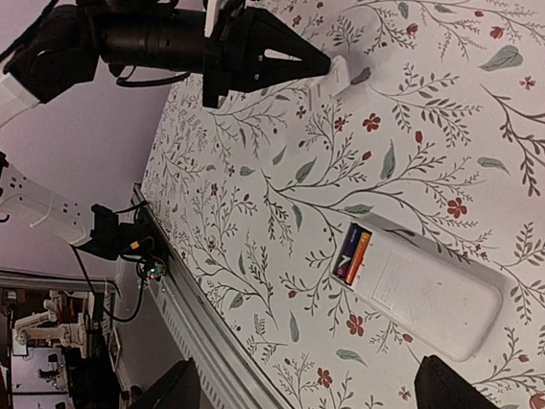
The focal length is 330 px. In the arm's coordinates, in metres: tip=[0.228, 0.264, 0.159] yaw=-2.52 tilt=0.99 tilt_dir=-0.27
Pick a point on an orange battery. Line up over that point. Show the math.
Orange battery: at (366, 235)
Going straight down, the gripper lands at: (448, 331)
Offset right in the picture ≈ -0.061 m
Offset up in the picture ≈ 0.072 m
Picture right, in the arm's axes = (cos(yaw), sin(yaw)) = (cos(-2.52), sin(-2.52)) = (-0.813, -0.582)
Picture up, in the arm's axes = (-sin(yaw), cos(yaw)) = (0.582, -0.813)
Move = offset right * picture right + offset up * picture up = -0.061 * (-0.813, -0.582) + 0.072 * (0.582, -0.813) = (0.091, -0.023) m
New position = tip + move = (0.228, 0.264) + (0.091, -0.023) = (0.319, 0.241) m
Length of the move = sqrt(0.091^2 + (-0.023)^2) = 0.094 m
Lined up already (within 0.02 m)? 0.094 >= 0.02, so no
